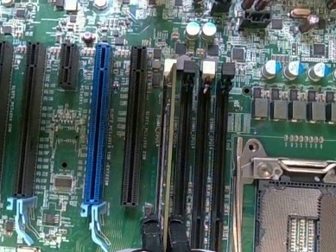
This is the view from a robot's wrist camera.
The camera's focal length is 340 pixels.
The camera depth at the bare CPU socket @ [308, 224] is 19.2 centimeters.
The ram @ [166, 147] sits 19.4 centimeters from the camera.
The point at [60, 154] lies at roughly 19.4 centimeters from the camera.
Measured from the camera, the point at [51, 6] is 20.5 centimeters away.
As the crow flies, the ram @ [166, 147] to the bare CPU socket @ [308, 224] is 8.9 centimeters.
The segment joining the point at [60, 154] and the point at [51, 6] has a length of 9.1 centimeters.
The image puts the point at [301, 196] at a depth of 19.4 centimeters.
